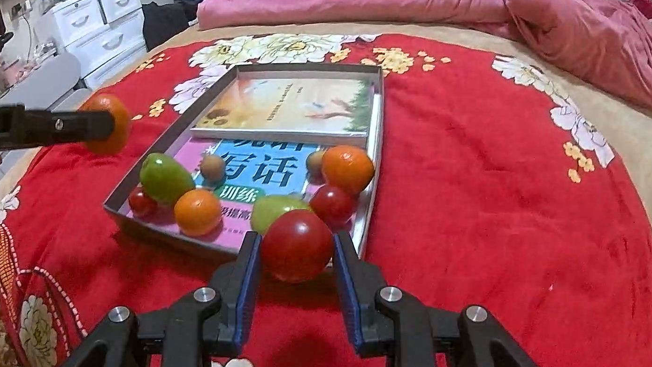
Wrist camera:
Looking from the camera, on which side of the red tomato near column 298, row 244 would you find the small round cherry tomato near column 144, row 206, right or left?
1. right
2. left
2.
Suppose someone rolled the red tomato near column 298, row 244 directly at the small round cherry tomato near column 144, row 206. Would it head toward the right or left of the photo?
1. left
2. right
1.
